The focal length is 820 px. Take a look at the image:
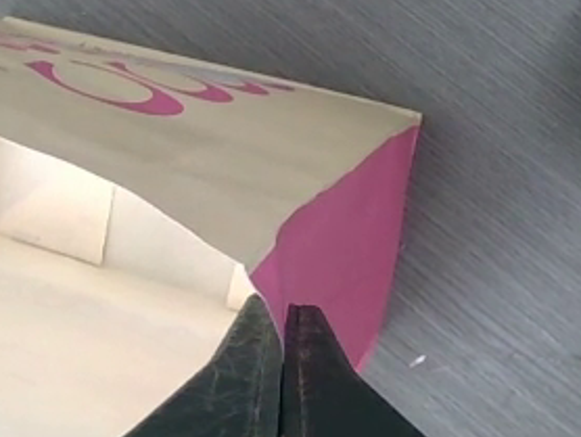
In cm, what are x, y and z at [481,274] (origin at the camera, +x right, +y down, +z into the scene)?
(8.5, 2.5, 36.5)

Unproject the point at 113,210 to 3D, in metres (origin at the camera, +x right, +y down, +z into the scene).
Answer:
(-0.084, -0.004, 0.392)

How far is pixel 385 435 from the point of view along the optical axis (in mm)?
84

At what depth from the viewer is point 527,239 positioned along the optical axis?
35.7 cm

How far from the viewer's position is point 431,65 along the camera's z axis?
0.354m

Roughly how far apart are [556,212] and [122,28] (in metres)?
0.216

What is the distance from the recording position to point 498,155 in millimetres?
354

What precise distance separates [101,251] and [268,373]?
311 mm

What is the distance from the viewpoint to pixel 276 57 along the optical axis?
0.371 meters

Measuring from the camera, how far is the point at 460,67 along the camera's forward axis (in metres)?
0.351

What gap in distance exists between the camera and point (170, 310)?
1.254 feet

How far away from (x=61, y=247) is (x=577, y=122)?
250 millimetres

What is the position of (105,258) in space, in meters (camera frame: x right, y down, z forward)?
(-0.091, 0.019, 0.403)

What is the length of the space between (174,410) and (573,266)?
0.969 feet

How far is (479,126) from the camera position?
35.3 centimetres

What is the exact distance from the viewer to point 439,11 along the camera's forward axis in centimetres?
34.9
